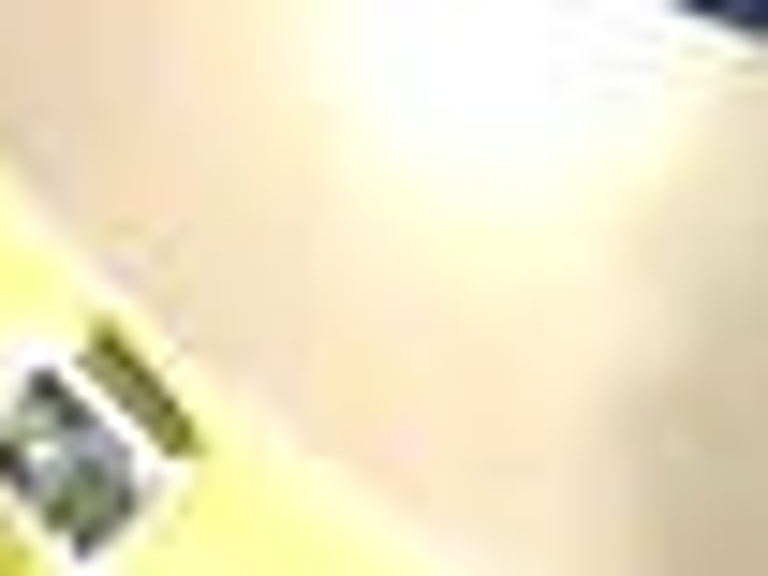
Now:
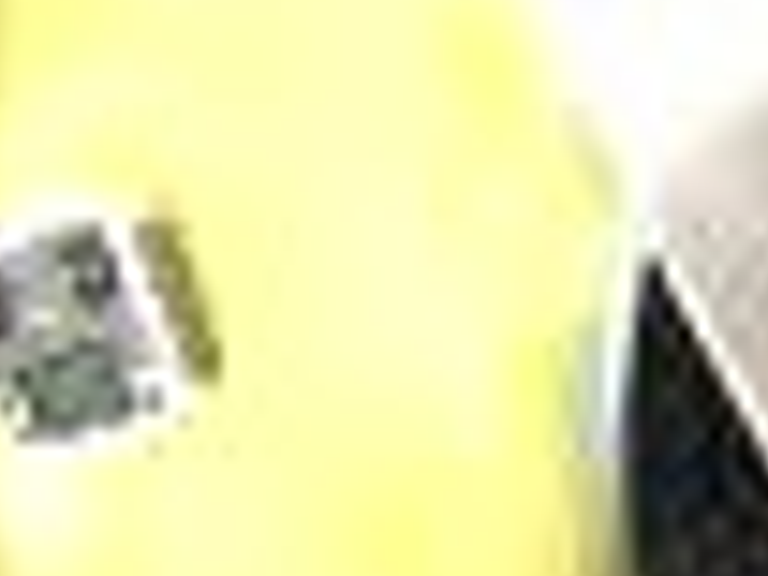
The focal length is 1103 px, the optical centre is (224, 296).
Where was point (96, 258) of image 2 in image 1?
[57, 391]
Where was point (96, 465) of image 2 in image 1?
[134, 557]
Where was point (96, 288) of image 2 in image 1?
[70, 414]
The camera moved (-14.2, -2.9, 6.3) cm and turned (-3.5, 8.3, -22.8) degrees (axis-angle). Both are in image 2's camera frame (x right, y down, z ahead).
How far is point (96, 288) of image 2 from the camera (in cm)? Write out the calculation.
Match in image 1: (70, 414)
Lens distortion: small
With the camera's turn undone = (70, 414) rotated by (3.5, -8.3, 22.8) degrees = (-114, 248)
Parallax in x = -114 - 96 = -210 px
Pixels from centre = -114 - 224 = -338 px
Depth = (focal length * move right - pixels from centre * move ahead) / parallax = (1103 * (-14.2) - (-338) * 6.3) / (-210) = (-15662.6 - (-2129.4)) / (-210) = -13533.2 / (-210) = 64.4 cm
